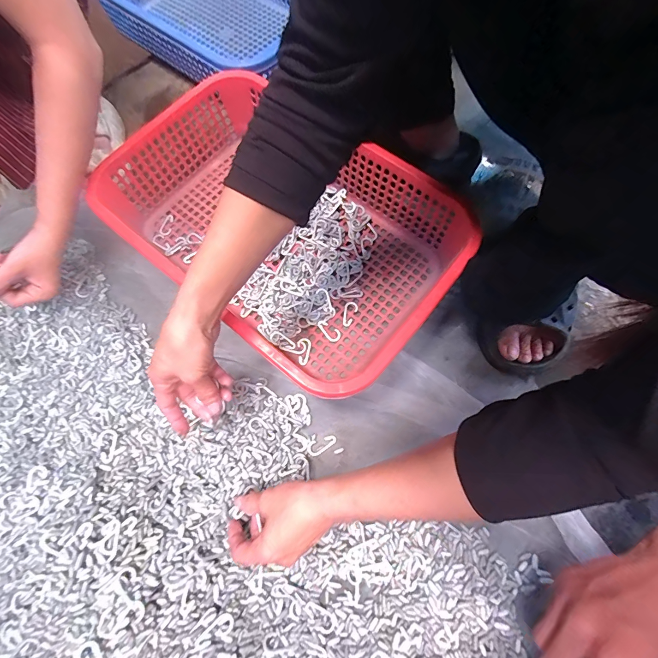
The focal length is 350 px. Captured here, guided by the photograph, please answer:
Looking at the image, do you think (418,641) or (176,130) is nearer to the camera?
(418,641)

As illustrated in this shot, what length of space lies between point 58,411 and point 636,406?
555 millimetres

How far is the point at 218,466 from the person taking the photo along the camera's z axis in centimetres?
39.7

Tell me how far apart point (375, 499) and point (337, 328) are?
0.25 metres

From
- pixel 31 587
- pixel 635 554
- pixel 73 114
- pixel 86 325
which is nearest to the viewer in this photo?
pixel 635 554

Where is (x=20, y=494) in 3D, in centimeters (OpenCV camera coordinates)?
(-33.1, 17.8, 37.8)

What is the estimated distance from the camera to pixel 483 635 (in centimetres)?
36.0

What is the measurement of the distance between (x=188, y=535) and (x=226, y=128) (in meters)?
0.58

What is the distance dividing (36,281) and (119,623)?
380 mm

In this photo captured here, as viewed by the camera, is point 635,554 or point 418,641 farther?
point 418,641

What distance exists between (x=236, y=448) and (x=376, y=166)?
15.84 inches

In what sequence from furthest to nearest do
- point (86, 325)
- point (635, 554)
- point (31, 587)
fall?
point (86, 325) → point (31, 587) → point (635, 554)

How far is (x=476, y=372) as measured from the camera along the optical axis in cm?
46.4

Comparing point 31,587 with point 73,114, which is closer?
point 31,587

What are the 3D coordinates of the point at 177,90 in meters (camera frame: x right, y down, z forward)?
(-0.281, -0.442, 0.650)

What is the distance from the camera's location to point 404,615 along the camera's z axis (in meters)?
0.37

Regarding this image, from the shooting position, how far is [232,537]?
354 mm

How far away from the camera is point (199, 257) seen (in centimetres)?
30.0

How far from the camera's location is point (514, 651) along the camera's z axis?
0.35m

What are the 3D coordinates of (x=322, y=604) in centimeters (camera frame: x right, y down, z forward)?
(-0.7, 29.9, 38.1)

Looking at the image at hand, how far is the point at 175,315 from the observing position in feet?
1.00

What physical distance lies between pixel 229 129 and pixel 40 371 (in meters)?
0.46

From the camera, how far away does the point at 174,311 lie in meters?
0.30
